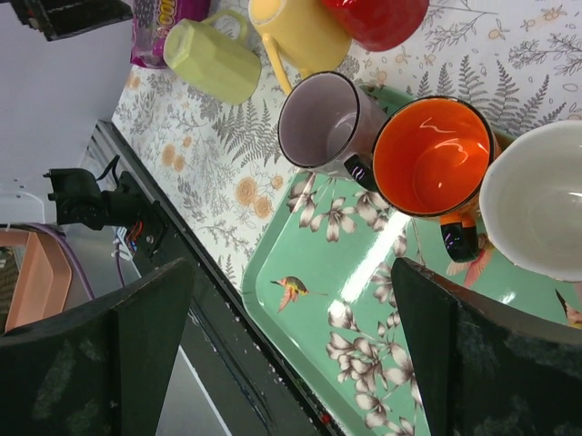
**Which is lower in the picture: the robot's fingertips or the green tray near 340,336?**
The green tray near 340,336.

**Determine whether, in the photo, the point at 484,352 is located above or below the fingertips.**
Below.

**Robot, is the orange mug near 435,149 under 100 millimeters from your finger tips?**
No.

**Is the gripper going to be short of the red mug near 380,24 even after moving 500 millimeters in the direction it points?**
No.

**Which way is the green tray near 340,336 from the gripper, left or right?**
Right.

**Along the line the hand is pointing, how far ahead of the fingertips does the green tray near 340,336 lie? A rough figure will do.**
70 millimeters.

